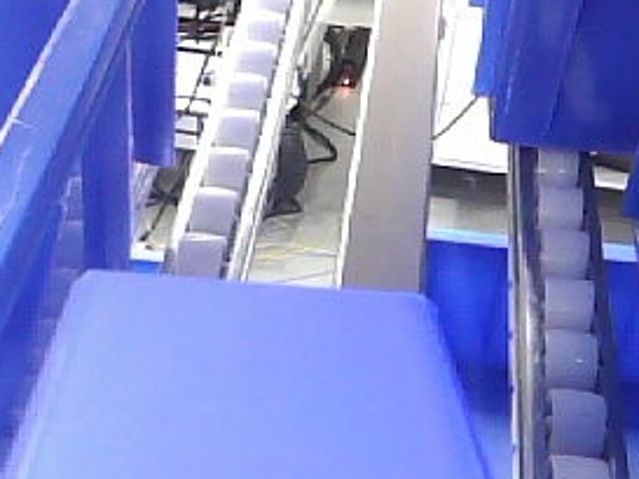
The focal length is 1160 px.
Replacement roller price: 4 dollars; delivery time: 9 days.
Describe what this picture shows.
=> It shows blue plastic bins or panels around roller tracks and a metal beam, with black cables on the floor behind them.
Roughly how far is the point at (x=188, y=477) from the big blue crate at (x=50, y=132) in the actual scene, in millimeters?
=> 244mm
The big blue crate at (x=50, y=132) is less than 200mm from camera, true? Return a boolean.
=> False
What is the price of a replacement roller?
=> 4 dollars.
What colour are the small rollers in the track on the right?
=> The rollers are light grey.
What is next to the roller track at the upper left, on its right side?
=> Black cables and a flat metal beam are to the right of that track.
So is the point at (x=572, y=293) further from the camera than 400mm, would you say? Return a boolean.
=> True
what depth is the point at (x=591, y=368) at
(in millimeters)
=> 510mm
